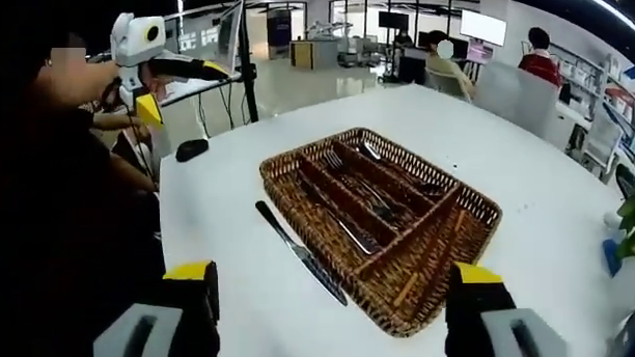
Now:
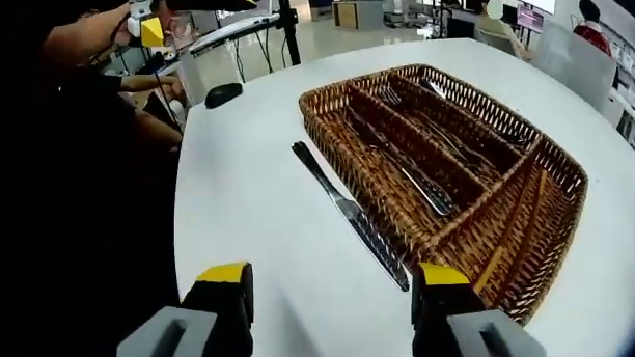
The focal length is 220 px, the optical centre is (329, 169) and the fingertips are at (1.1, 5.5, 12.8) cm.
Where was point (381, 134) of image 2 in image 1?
[324, 193]
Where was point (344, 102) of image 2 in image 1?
[295, 165]
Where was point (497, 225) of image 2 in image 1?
[414, 257]
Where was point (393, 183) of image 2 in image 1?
[333, 232]
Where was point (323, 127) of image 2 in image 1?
[278, 192]
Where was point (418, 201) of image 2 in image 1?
[351, 245]
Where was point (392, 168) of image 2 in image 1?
[332, 221]
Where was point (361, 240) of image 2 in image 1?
[311, 274]
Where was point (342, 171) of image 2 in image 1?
[295, 225]
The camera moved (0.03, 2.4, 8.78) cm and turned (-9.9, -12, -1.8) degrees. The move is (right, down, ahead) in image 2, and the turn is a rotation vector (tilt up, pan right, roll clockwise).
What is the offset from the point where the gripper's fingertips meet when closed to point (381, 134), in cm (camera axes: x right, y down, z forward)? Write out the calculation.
In image 1: (324, 193)
Lens distortion: too large to triangulate
Depth ≈ 28.2 cm
Right of the camera ≈ 6.8 cm
Down from the camera ≈ -4.7 cm
From the fingertips = (right, down, depth) - fingertips = (6.8, -4.7, 28.2) - (1.1, 5.5, 12.8) = (5.7, -10.2, 15.4) cm
Would the fingertips close on that exact spot? no
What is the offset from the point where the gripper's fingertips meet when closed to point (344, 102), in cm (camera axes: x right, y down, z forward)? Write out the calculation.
In image 1: (295, 165)
Lens distortion: too large to triangulate
Depth ≈ 33.5 cm
Right of the camera ≈ 2.4 cm
Down from the camera ≈ -10.7 cm
From the fingertips = (right, down, depth) - fingertips = (2.4, -10.7, 33.5) - (1.1, 5.5, 12.8) = (1.3, -16.2, 20.7) cm
Would the fingertips close on that exact spot? no
